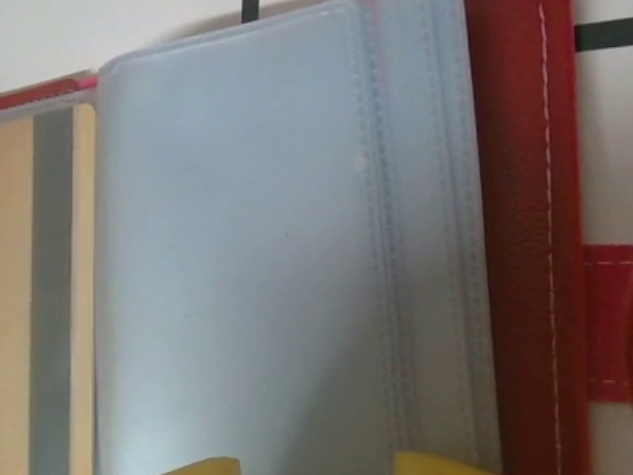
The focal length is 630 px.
- What's the depth to the point at (599, 340)? Give it in m.
- 0.086 m
- Which is at less depth: the point at (546, 461) or the point at (16, 390)?
- the point at (546, 461)
- How far into the scene is the point at (412, 174), counting from the camera? Give it in m.
- 0.093 m
